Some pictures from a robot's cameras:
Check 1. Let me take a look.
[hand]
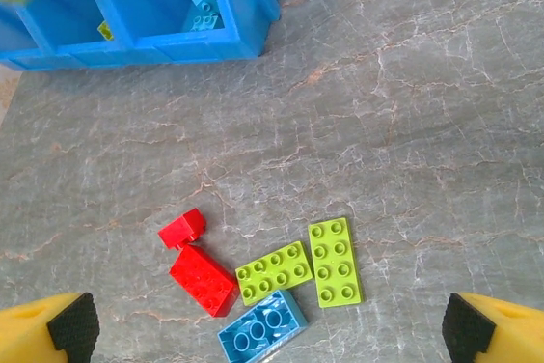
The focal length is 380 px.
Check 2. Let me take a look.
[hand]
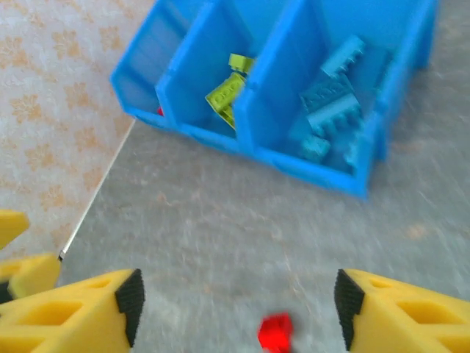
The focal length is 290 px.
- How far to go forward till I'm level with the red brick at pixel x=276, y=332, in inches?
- about 5.1 inches
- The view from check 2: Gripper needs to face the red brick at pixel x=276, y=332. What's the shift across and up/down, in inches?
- 1.6 inches right, 8.3 inches down
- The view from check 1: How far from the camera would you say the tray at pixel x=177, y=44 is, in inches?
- about 15.0 inches
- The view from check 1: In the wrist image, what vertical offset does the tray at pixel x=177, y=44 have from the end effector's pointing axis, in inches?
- 0.7 inches up
